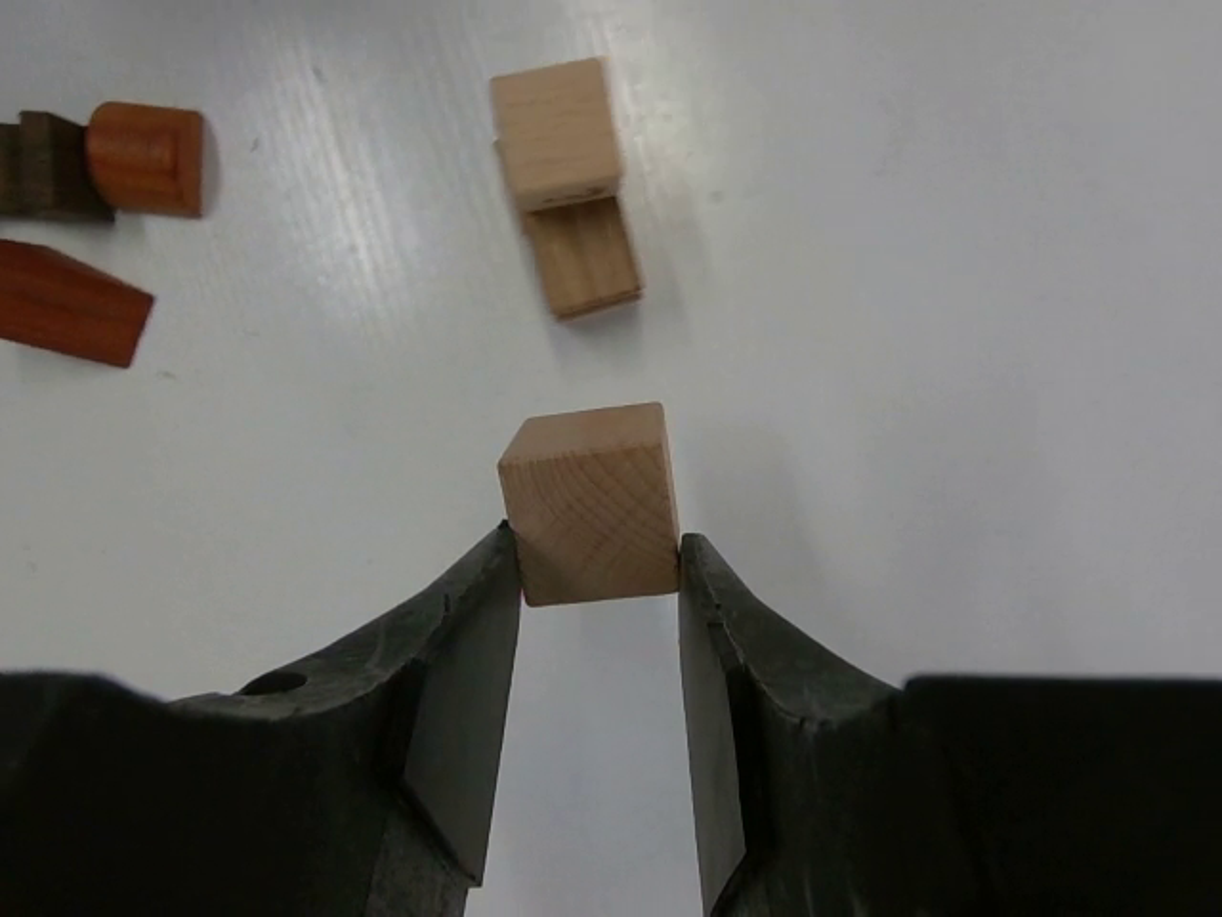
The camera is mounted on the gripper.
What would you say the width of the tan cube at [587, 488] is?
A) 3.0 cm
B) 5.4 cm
A
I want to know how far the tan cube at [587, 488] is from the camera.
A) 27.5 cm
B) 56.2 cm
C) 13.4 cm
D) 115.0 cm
C
